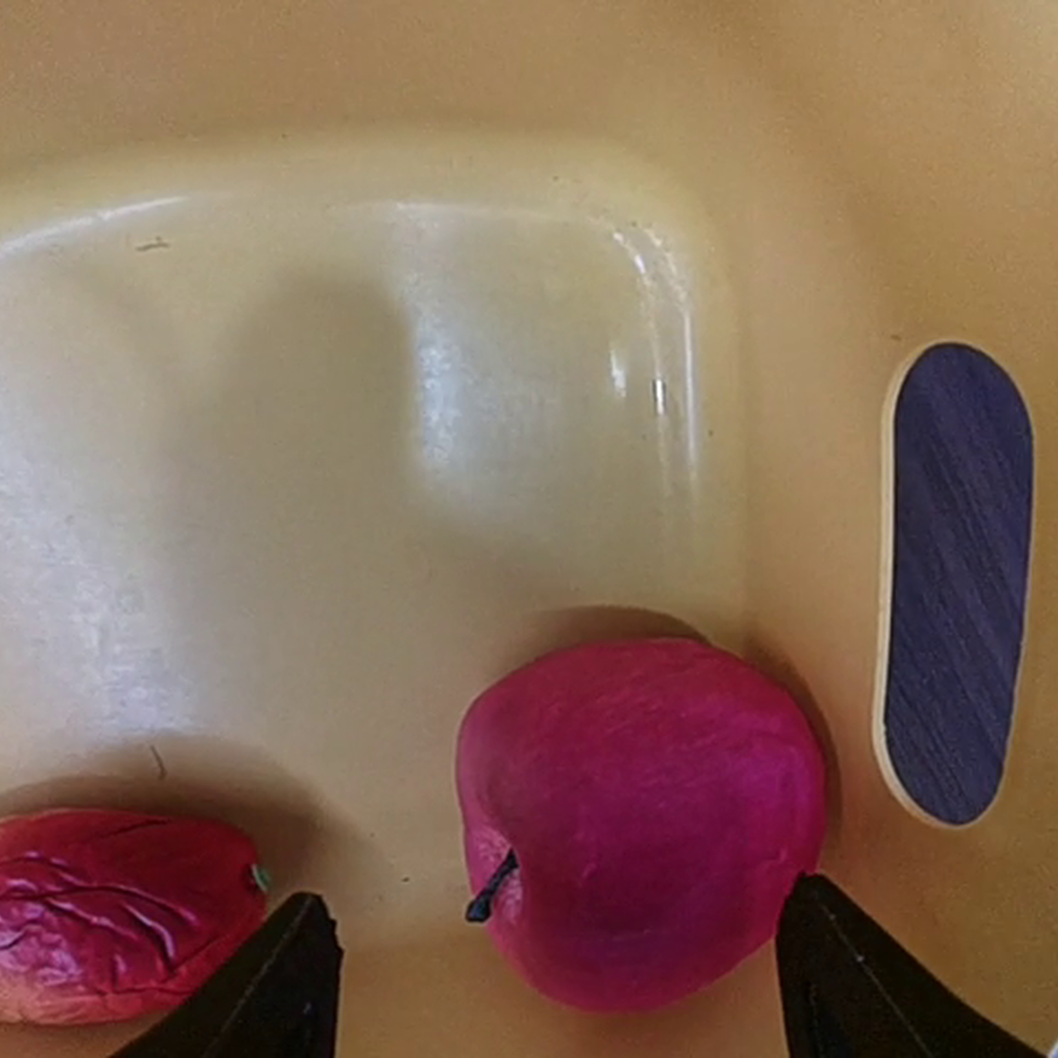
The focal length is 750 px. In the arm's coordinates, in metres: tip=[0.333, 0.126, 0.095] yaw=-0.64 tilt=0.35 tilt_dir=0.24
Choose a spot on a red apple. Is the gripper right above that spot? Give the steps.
Red apple: at (640, 818)
Going straight down, the gripper lands at: (527, 838)
Gap right in the picture: about 0.018 m
Gap up in the picture: about 0.005 m
Picture right, in the arm's axes = (cos(yaw), sin(yaw)) = (cos(-0.64), sin(-0.64)) = (0.802, -0.597)
Picture up, in the arm's axes = (-sin(yaw), cos(yaw)) = (0.597, 0.802)
Move = gap right * picture right + gap up * picture up = 0.018 * (0.802, -0.597) + 0.005 * (0.597, 0.802) = (0.017, -0.007) m
New position = tip + move = (0.333, 0.126) + (0.017, -0.007) = (0.350, 0.119) m
Length of the move = sqrt(0.017^2 + (-0.007)^2) = 0.018 m
Lined up (within 0.02 m)? 0.018 < 0.02, so yes
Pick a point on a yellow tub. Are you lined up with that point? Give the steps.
Yellow tub: at (386, 397)
Going straight down, the gripper lands at: (527, 838)
Gap right in the picture: about -0.018 m
Gap up in the picture: about 0.073 m
Picture right, in the arm's axes = (cos(yaw), sin(yaw)) = (cos(-0.64), sin(-0.64)) = (0.802, -0.597)
Picture up, in the arm's axes = (-sin(yaw), cos(yaw)) = (0.597, 0.802)
Move = gap right * picture right + gap up * picture up = -0.018 * (0.802, -0.597) + 0.073 * (0.597, 0.802) = (0.029, 0.069) m
New position = tip + move = (0.333, 0.126) + (0.029, 0.069) = (0.362, 0.195) m
Length of the move = sqrt(0.029^2 + 0.069^2) = 0.075 m
Lined up (within 0.02 m)? 0.075 >= 0.02, so no
